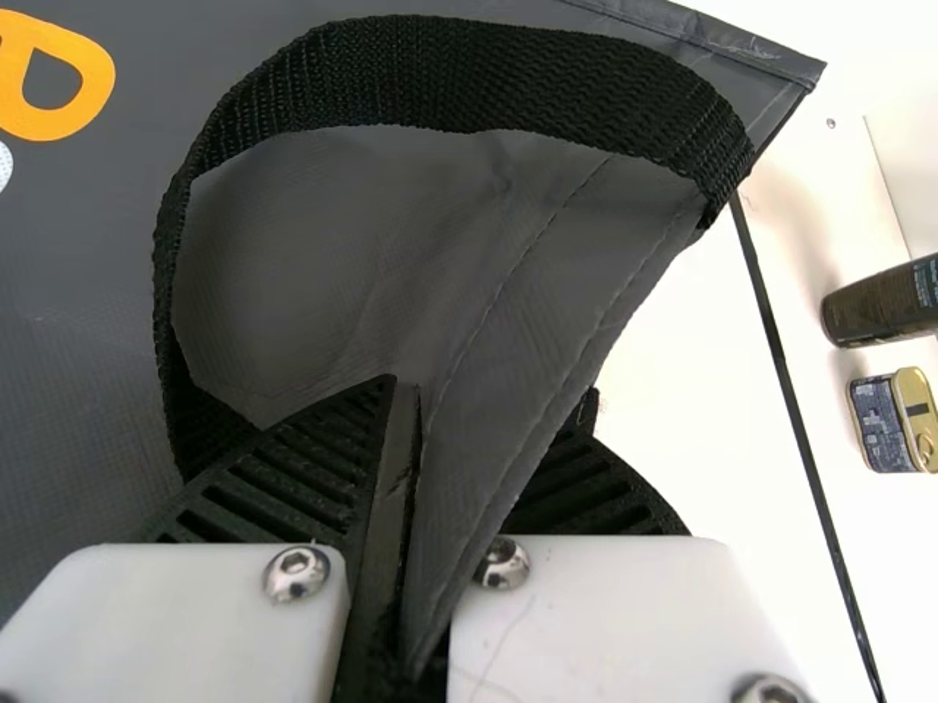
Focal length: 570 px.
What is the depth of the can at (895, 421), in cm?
53.5
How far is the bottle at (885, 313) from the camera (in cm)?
53.6
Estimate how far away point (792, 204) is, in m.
0.608
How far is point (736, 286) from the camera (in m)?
0.534
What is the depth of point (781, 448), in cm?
50.9
